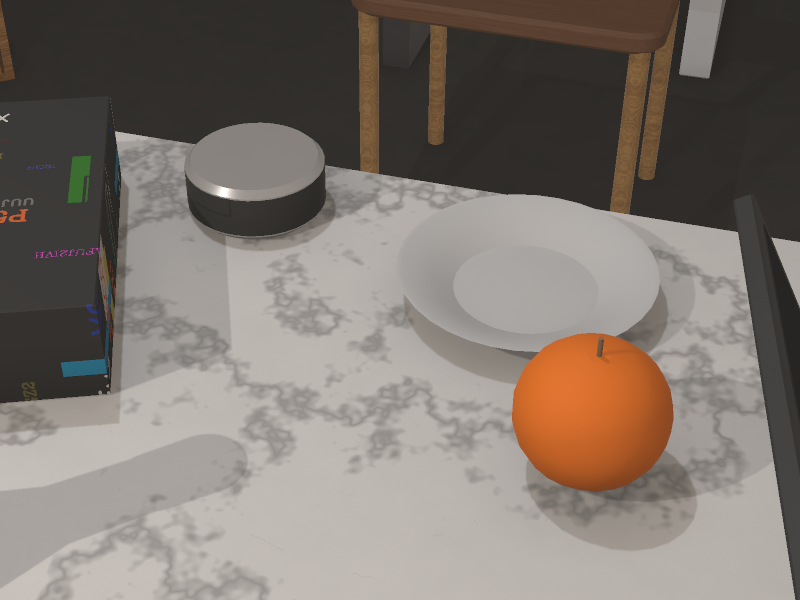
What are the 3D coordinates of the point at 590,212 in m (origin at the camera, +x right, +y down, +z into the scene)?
(0.113, -0.052, 0.801)

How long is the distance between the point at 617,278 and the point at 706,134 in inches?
69.62

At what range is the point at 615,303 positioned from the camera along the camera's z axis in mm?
745

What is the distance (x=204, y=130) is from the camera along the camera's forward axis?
8.038 ft

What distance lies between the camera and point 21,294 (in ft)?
2.187

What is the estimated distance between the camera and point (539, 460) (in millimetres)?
622

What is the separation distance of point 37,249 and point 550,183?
66.66 inches

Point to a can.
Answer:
(255, 180)

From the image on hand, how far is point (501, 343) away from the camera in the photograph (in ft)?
2.314

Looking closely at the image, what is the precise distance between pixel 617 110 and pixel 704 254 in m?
1.765

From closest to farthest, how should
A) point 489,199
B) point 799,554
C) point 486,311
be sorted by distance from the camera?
point 799,554
point 486,311
point 489,199

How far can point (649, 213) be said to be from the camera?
2251mm

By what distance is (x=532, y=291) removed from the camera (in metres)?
0.763

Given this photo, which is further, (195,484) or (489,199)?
(489,199)

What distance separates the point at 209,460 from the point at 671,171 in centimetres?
181.1

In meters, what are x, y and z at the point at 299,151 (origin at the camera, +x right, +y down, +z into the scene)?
(-0.061, -0.090, 0.820)

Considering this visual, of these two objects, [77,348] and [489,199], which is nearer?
[77,348]

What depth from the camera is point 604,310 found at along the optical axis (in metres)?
0.743
